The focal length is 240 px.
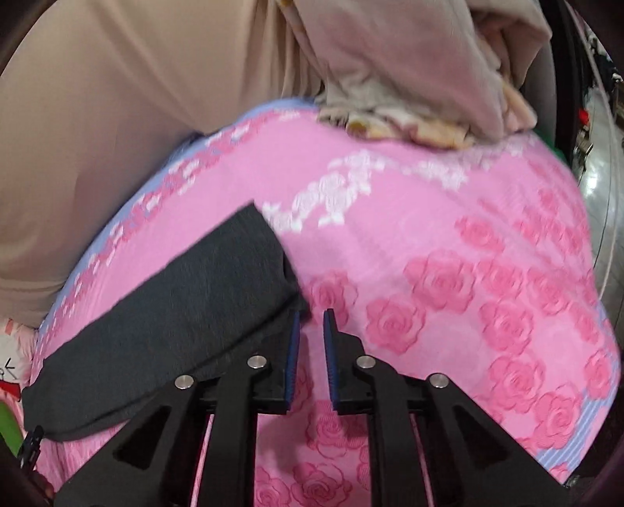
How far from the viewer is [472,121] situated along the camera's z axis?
22.4 cm

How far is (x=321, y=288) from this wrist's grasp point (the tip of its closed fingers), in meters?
0.025

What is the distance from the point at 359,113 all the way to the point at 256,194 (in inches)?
7.69

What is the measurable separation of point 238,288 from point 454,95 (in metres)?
0.308

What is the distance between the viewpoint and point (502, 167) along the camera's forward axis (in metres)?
0.206

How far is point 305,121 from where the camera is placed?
0.999ft

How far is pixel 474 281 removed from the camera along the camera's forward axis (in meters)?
0.110

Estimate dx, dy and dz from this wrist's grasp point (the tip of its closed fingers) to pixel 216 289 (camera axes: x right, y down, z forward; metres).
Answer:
(-0.068, -0.012, 0.034)

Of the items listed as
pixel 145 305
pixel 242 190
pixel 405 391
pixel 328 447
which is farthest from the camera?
pixel 242 190

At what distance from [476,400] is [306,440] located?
8.6 centimetres

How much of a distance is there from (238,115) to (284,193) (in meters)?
0.291

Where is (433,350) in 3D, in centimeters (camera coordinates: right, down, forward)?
(6.1, 4.6, 9.9)

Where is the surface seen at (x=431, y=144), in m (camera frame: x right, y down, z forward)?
(0.156, -0.140, 0.254)

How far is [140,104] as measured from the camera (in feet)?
0.940

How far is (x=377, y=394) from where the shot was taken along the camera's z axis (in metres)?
0.061

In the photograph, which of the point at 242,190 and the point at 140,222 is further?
the point at 140,222

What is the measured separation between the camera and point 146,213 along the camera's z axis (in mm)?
332

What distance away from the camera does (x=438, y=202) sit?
15.1 cm

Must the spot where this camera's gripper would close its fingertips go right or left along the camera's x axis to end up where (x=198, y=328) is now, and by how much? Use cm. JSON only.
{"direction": "left", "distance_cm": 7.9}

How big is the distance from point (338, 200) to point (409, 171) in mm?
68

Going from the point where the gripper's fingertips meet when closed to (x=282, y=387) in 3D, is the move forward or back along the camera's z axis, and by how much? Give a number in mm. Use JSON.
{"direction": "back", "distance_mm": 61}

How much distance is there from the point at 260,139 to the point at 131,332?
291 mm

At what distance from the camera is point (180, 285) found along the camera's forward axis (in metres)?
0.180

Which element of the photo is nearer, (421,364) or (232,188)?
(421,364)

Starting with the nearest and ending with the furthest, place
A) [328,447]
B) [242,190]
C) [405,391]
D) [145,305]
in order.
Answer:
[405,391] < [328,447] < [145,305] < [242,190]

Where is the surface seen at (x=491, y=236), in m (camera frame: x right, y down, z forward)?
(0.118, -0.012, 0.121)

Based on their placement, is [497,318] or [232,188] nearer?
[497,318]
